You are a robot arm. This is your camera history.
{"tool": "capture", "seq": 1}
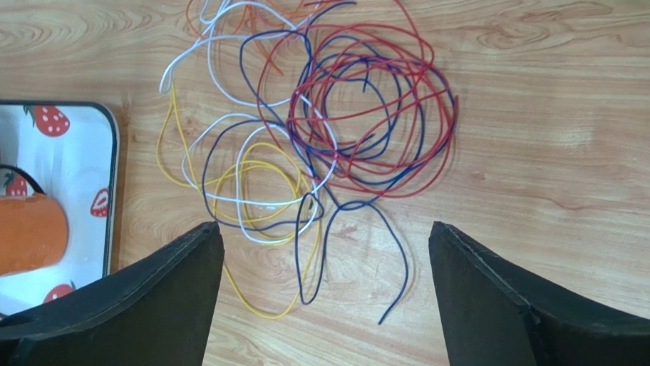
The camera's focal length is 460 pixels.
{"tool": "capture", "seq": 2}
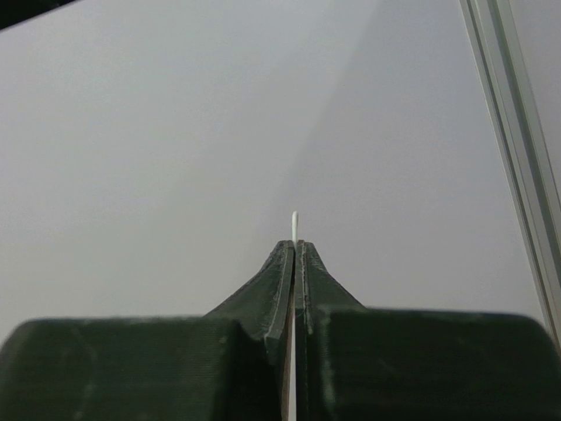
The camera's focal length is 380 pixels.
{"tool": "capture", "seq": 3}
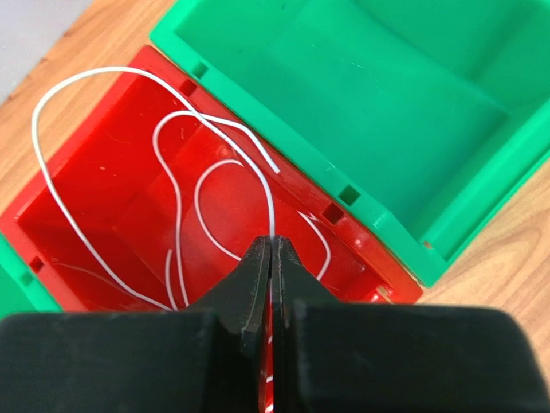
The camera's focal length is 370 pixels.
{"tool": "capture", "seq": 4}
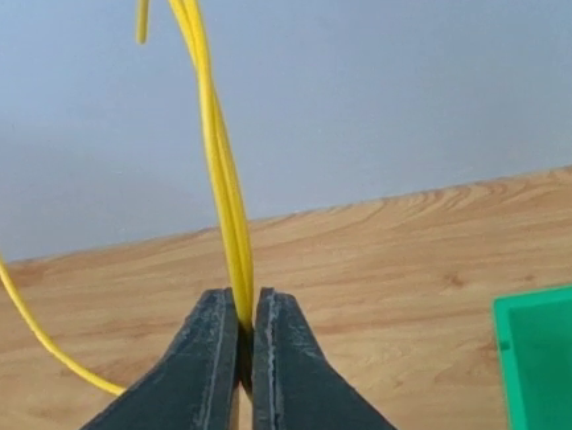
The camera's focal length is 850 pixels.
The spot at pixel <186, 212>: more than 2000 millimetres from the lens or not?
No.
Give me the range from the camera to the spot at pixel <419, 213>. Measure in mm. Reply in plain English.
The image puts the spot at pixel <419, 213> at a depth of 730 millimetres.
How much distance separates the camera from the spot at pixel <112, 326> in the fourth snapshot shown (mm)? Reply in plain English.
The z-distance from the camera to the spot at pixel <112, 326> in the fourth snapshot shown is 790 millimetres.
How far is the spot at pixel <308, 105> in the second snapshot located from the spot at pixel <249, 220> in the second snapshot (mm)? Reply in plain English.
The distance from the spot at pixel <308, 105> in the second snapshot to the spot at pixel <249, 220> in the second snapshot is 140 millimetres.
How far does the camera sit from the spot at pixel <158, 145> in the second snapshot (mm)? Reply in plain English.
The spot at pixel <158, 145> in the second snapshot is at a depth of 422 millimetres.
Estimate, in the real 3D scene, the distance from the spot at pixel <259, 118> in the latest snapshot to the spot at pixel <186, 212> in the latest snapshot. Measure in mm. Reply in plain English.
The vector from the spot at pixel <259, 118> in the latest snapshot to the spot at pixel <186, 212> in the latest snapshot has a length of 161 millimetres.
